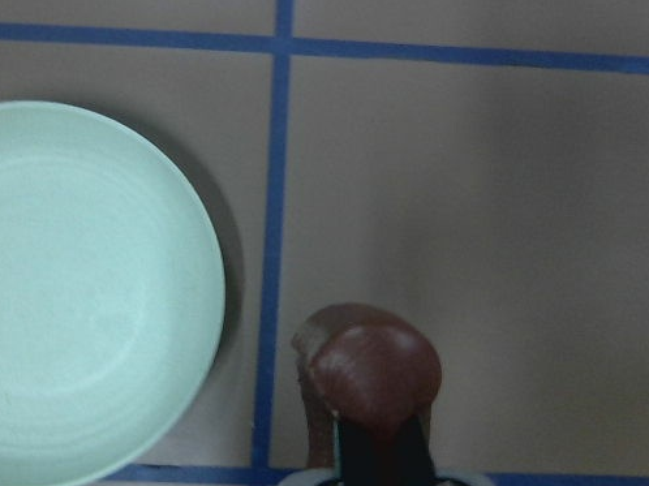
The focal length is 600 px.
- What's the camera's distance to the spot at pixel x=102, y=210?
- Around 32.9 cm.
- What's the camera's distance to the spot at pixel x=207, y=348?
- Around 31.1 cm.
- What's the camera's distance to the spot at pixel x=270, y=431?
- Around 33.5 cm.
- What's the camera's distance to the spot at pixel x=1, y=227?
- Around 32.8 cm.
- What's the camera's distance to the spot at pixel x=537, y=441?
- Around 33.9 cm.
